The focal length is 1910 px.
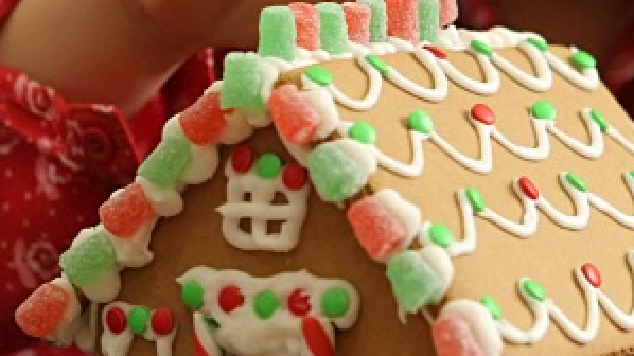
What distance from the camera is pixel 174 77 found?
1.23 meters

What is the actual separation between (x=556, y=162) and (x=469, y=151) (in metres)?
0.06

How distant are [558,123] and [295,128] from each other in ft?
0.50

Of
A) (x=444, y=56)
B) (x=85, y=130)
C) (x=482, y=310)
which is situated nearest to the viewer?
(x=482, y=310)

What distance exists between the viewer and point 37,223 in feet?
3.81

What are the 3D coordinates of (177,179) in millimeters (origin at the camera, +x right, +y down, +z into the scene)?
(-56, 0, 759)

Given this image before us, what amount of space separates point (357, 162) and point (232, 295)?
0.27 ft

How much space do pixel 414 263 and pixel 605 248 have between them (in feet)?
0.38

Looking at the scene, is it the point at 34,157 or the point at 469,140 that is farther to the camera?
the point at 34,157

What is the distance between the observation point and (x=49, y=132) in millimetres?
1153

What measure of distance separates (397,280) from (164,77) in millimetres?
482

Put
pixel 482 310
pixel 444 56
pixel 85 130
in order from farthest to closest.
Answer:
pixel 85 130 > pixel 444 56 > pixel 482 310

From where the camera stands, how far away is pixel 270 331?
739 millimetres

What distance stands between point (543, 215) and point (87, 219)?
1.51ft

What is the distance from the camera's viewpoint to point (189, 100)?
4.06ft

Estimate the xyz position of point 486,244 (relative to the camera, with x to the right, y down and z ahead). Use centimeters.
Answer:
(6, 3, 72)

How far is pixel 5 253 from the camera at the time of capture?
117cm

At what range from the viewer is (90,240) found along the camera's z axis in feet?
2.54

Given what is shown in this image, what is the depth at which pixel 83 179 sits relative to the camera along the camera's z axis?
3.74 ft

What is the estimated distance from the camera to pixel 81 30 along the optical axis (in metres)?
1.12

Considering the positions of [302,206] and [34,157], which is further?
[34,157]

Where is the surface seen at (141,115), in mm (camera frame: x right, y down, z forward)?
(-112, -40, 1213)
